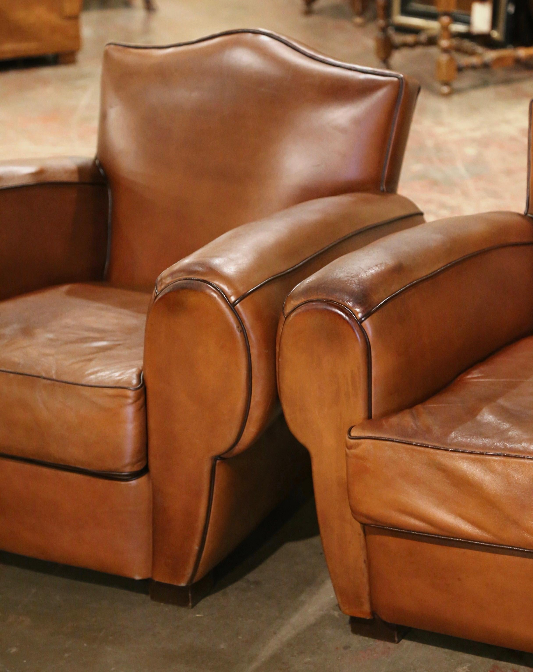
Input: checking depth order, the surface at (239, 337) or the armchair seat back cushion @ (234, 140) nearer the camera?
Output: surface at (239, 337)
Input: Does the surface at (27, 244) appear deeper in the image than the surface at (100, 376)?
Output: Yes
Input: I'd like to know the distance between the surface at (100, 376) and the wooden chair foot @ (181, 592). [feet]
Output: 1.3
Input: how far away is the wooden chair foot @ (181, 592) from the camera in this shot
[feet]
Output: 7.5
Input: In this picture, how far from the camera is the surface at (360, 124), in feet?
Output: 8.0
